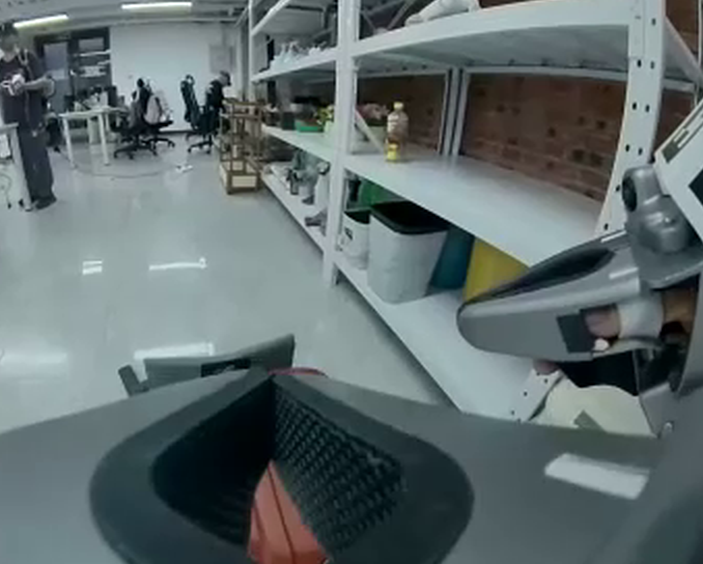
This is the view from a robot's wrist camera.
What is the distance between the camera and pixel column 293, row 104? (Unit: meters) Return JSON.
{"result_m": 2.439}
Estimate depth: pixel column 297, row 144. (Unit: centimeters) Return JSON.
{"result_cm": 160.1}
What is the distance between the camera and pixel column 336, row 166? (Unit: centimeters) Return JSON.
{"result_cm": 122.0}
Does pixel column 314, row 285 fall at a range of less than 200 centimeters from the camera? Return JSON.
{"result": true}
